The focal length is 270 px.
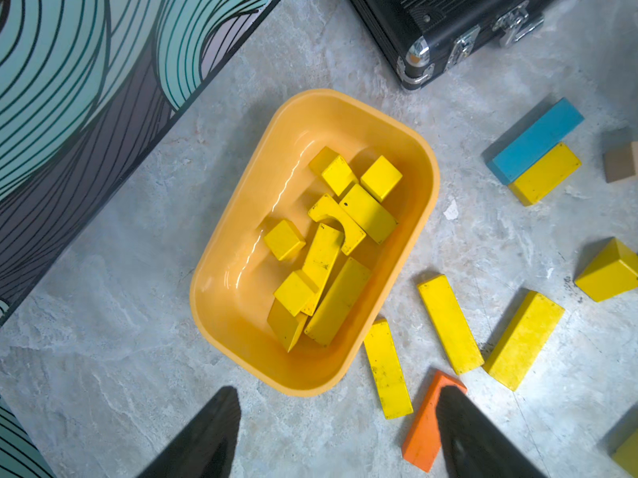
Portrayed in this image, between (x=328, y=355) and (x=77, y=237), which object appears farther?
(x=77, y=237)

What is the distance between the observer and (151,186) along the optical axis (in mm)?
351

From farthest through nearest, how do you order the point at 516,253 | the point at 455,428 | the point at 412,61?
the point at 516,253
the point at 412,61
the point at 455,428

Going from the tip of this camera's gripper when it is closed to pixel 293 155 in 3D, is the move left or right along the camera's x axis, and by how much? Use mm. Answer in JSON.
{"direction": "left", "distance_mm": 34}

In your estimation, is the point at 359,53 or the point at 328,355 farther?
the point at 359,53

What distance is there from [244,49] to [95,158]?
216mm

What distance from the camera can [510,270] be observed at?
26.5 cm

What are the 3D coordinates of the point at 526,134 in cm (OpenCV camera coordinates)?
(20.9, -9.9, 25.6)

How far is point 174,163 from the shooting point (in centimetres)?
34.6

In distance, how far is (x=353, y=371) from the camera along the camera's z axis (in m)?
0.290

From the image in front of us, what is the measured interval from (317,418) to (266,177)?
0.818ft

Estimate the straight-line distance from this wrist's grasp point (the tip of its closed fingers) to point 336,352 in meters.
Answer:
0.177

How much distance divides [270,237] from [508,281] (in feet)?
0.824

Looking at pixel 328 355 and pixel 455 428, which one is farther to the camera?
pixel 328 355

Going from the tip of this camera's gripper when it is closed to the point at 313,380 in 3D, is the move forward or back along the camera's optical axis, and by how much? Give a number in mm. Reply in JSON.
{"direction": "forward", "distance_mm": 149}

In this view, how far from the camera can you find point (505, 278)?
26.5cm

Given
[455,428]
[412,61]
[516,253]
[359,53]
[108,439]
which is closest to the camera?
[455,428]

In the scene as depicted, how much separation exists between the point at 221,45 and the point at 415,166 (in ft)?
0.916

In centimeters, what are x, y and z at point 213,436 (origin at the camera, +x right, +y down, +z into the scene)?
(-2.9, 5.1, 7.6)

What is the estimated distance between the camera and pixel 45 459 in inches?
14.11

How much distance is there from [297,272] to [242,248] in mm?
76

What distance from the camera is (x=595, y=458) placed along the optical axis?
0.788 feet

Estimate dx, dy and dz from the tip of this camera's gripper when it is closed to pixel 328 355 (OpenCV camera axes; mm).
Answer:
(4, 58, 172)

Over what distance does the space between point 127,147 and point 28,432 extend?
363 mm

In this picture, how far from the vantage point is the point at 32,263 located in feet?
1.233

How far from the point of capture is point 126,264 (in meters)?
0.351

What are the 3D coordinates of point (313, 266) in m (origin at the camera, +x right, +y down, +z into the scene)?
(-0.005, 0.028, 0.285)
